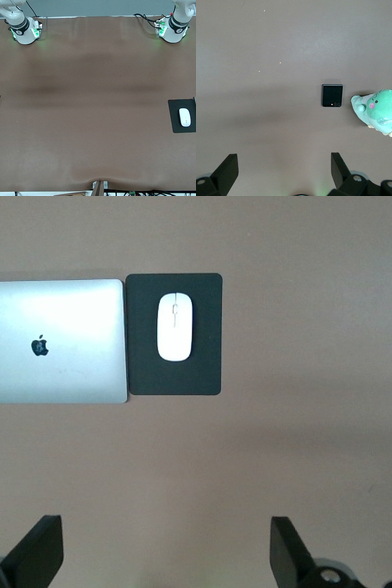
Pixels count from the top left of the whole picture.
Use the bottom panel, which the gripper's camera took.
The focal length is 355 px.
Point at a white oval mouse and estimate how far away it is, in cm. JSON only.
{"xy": [176, 327], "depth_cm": 60.4}
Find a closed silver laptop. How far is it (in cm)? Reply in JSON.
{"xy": [35, 341], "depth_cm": 61.7}
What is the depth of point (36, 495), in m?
0.679
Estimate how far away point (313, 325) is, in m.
0.606
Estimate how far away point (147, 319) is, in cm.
61.2
